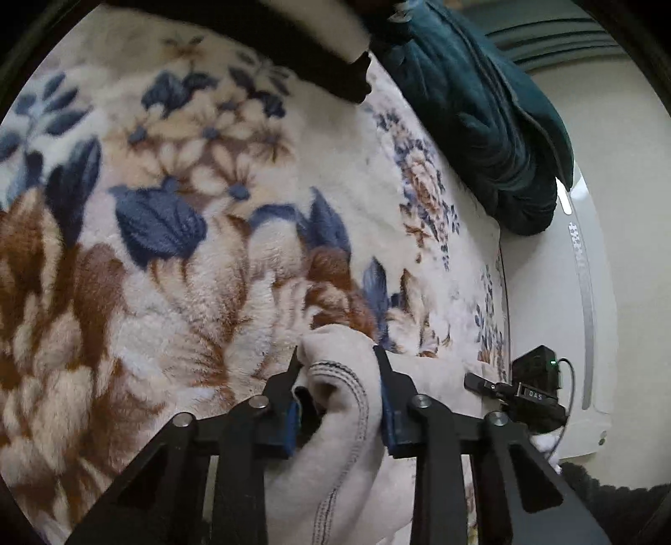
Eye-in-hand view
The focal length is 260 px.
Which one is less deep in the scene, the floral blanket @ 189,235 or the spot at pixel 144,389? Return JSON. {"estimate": "spot at pixel 144,389"}
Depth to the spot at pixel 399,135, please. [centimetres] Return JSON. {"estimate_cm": 27.0}
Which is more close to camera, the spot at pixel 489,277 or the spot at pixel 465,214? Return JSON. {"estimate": "spot at pixel 465,214"}
